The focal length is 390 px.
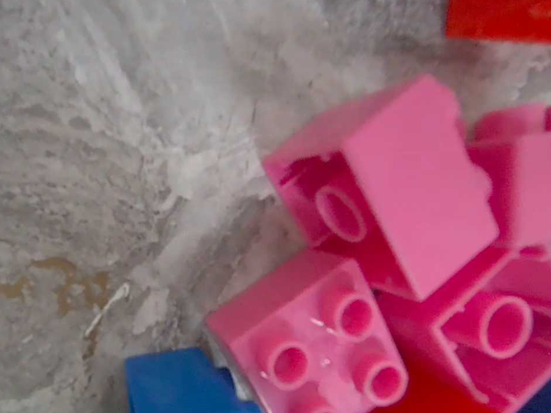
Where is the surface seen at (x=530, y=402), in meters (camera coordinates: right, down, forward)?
(0.063, 0.048, 0.116)

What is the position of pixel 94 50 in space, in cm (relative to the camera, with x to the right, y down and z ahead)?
(-3.8, -3.1, 8.1)

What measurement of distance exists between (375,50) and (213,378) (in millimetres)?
83

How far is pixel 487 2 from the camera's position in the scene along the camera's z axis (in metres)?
0.11

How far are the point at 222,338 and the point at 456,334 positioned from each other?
0.179 ft

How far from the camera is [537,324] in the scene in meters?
0.11

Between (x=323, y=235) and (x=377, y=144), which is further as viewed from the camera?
(x=323, y=235)

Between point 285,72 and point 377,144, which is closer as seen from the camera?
point 377,144

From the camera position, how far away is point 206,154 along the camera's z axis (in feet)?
0.30

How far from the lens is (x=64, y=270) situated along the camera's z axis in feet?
0.26

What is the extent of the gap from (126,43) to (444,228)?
71 millimetres

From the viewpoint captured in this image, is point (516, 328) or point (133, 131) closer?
point (133, 131)

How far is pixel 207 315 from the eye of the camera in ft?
0.31

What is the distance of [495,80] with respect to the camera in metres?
0.13

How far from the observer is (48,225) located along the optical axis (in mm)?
77

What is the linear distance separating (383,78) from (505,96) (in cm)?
3.7

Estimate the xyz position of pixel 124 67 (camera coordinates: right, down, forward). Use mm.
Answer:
(-33, -28, 84)

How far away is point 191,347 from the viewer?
9.1 cm

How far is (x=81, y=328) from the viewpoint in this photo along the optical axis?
8.0 cm

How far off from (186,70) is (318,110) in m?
0.03

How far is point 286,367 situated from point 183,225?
0.04m
